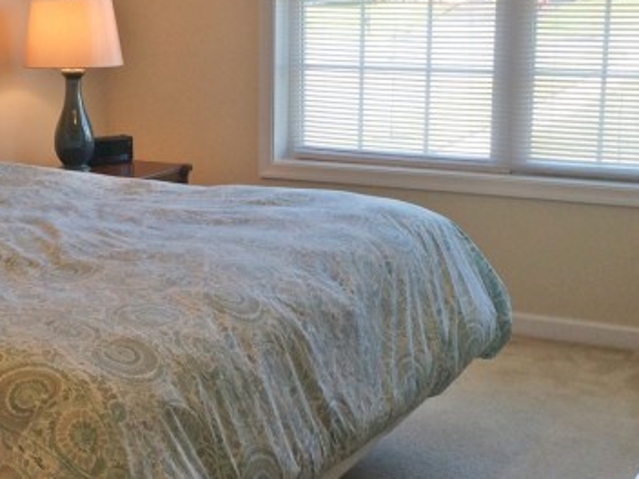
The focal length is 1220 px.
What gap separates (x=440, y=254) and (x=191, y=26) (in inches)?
87.0

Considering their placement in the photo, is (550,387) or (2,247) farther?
(550,387)

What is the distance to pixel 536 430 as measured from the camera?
150 inches

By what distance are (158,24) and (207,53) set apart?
0.88 feet

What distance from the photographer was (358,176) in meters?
5.02

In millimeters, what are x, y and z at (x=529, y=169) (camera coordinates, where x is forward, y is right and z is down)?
(4781, 794, -266)

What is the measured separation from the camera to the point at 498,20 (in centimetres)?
469

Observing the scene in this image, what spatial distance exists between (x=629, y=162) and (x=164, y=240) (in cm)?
219

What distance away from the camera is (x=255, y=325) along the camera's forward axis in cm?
250

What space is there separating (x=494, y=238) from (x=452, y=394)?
91 centimetres

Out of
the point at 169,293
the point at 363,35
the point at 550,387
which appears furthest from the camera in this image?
the point at 363,35

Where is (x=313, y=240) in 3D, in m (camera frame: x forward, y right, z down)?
(3.03, -0.02, 0.00)

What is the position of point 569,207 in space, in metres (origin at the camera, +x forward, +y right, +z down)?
(4.67, 0.92, -0.12)

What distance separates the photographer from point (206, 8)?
5124 millimetres

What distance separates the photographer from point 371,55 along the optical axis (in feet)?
16.3

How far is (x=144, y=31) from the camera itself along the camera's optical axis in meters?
5.28

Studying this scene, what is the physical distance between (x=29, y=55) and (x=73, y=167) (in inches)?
18.3

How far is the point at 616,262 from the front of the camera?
462cm

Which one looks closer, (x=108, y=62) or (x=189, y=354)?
(x=189, y=354)

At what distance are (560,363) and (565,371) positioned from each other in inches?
3.3

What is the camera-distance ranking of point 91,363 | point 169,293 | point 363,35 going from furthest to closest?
point 363,35
point 169,293
point 91,363

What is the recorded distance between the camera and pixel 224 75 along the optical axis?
16.9 feet
